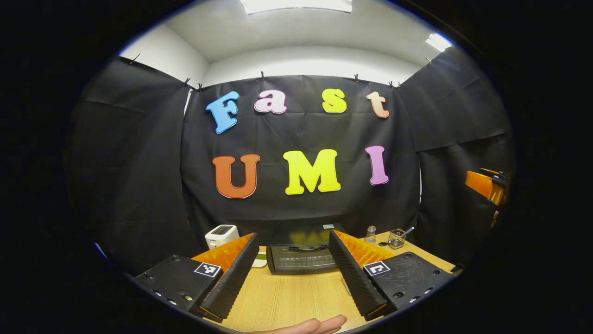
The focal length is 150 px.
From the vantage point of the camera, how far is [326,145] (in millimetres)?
893

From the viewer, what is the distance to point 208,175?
0.808m

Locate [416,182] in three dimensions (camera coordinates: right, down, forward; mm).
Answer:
(908, 113, 818)

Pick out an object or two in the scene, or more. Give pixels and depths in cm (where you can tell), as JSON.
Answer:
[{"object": "bench", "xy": [287, 297]}, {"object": "electric oven", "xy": [301, 257], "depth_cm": 45.0}]

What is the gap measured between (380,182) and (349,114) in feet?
1.834

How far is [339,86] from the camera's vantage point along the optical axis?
0.934 m

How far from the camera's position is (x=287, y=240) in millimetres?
491

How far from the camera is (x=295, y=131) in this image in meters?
0.888

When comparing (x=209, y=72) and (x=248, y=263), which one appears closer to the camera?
(x=248, y=263)

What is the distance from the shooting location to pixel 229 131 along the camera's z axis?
2.835ft

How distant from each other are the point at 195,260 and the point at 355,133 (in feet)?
3.338

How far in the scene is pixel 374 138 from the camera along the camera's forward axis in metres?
0.887

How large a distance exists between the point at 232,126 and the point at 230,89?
37.7 centimetres

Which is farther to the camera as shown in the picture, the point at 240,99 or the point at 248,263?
the point at 240,99

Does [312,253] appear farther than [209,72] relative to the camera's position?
No

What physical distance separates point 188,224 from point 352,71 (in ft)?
6.097

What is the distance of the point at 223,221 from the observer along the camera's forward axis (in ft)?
2.598

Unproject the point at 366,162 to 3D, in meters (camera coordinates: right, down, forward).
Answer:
(0.454, -0.050, 0.858)
